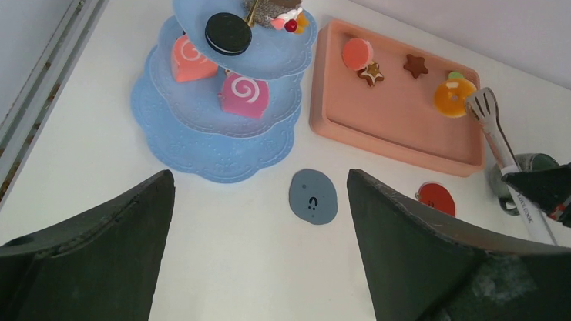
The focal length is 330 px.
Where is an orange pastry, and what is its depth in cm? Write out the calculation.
Position in the image: (451, 95)
Edge pixels: (445, 116), (461, 75)
Size in pixels = sqrt((461 - 445)^2 + (116 - 75)^2) = 44 px
True size ≈ 8.2 cm
Depth = focal length * true size / size in pixels = 330 * 8.2 / 44 = 61.5 cm
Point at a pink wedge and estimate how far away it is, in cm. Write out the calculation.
Position in the image: (189, 59)
Edge pixels: (172, 50), (202, 78)
Size in pixels = sqrt((202 - 172)^2 + (78 - 50)^2) = 41 px
True size ≈ 4.9 cm
Depth = focal length * true size / size in pixels = 330 * 4.9 / 41 = 39.4 cm
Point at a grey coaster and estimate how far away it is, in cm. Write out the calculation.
Position in the image: (314, 196)
Edge pixels: (313, 169), (313, 224)
Size in pixels = 224 - 169 = 55 px
True size ≈ 8.7 cm
Depth = focal length * true size / size in pixels = 330 * 8.7 / 55 = 52.2 cm
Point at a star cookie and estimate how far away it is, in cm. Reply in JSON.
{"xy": [371, 73], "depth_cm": 60.8}
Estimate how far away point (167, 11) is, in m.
0.564
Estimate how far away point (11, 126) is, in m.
0.476
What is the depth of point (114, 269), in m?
0.088
